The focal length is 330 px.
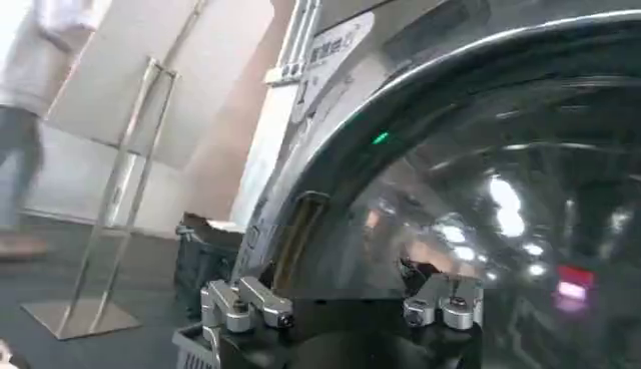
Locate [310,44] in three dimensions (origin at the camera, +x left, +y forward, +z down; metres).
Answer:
(0.018, 0.450, -0.199)

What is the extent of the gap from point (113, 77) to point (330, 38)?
1.131m

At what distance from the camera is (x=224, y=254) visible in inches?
60.00

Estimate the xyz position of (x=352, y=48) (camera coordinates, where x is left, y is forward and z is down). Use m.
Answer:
(-0.031, 0.374, -0.161)

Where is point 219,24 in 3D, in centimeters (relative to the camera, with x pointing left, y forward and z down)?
(45.1, 141.8, -71.4)

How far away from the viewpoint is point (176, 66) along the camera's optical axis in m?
1.365

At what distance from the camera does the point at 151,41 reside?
48.84 inches

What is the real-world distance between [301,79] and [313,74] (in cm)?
2.8

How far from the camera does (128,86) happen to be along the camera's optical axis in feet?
4.131

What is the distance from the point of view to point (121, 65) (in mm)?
1203

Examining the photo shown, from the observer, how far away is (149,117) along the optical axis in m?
1.366

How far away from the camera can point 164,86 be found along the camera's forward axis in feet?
4.457

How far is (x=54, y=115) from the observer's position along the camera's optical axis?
1.117 meters

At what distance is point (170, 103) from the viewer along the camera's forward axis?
55.87 inches

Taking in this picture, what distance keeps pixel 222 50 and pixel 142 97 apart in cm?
42.3
